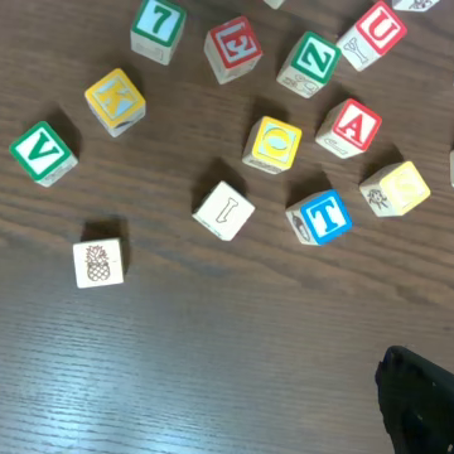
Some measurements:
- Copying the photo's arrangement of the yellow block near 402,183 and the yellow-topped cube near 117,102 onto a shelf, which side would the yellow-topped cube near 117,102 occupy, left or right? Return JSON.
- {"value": "left"}
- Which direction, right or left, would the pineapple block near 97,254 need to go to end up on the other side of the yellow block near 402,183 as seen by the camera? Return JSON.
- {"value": "right"}
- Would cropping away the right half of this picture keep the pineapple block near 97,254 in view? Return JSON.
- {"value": "yes"}
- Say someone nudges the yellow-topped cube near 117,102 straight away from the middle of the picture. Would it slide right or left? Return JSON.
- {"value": "left"}
